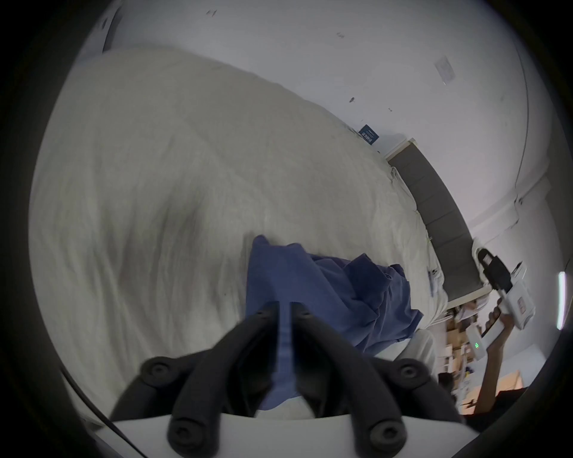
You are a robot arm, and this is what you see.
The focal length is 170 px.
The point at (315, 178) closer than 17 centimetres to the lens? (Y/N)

N

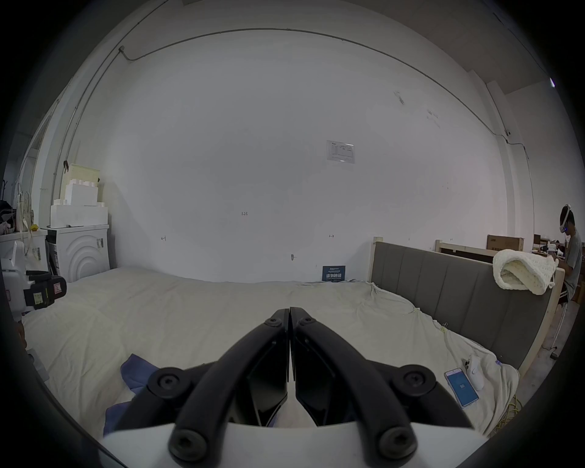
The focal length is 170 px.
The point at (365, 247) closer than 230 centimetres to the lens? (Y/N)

Y

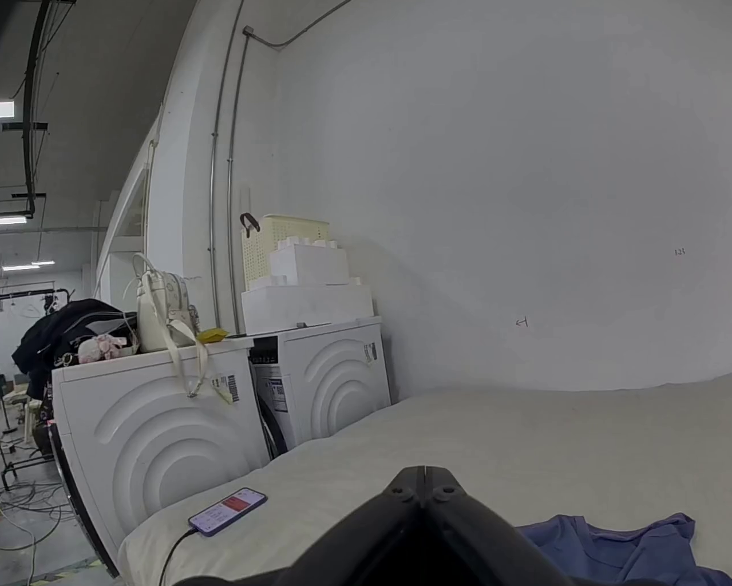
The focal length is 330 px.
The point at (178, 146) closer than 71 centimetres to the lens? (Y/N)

N

